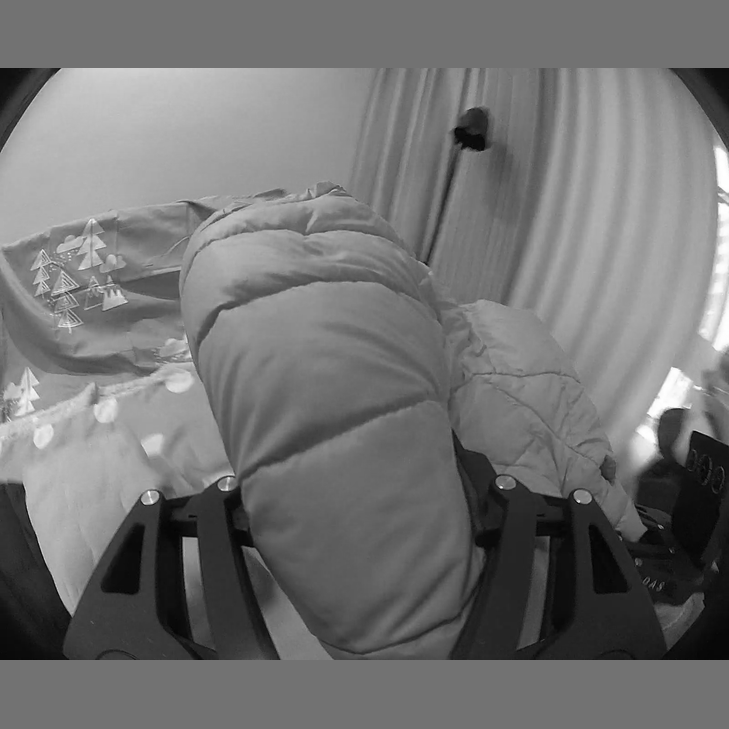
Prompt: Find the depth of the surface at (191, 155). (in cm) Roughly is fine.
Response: Roughly 68 centimetres.

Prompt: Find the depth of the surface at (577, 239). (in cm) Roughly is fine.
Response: Roughly 65 centimetres.

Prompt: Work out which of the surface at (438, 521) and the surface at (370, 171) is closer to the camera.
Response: The surface at (438, 521).

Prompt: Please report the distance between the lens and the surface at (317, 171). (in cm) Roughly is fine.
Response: Roughly 112 centimetres.

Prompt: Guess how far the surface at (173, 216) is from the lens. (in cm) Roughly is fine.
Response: Roughly 64 centimetres.

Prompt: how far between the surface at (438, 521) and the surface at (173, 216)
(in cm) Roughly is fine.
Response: Roughly 98 centimetres.

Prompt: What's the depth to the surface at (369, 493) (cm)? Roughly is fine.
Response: Roughly 7 centimetres.

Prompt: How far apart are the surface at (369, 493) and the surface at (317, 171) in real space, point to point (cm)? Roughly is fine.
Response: Roughly 141 centimetres.

